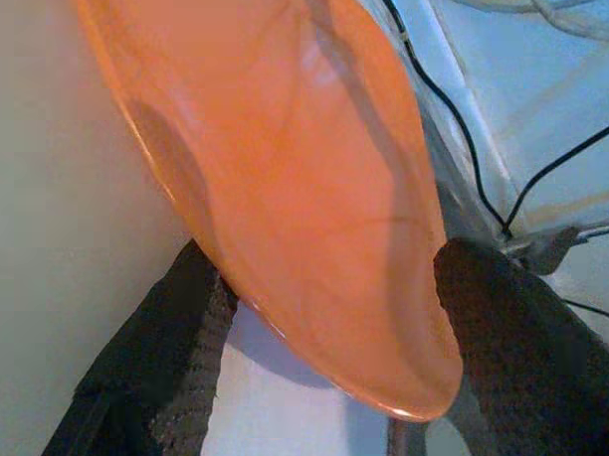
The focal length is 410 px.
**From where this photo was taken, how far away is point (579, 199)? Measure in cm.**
approximately 47.1 cm

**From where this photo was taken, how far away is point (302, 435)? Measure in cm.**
approximately 11.2 cm

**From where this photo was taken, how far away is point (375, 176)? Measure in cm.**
approximately 20.9 cm

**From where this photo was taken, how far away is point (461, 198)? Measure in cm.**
approximately 39.9 cm

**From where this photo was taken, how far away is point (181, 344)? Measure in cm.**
approximately 6.4 cm

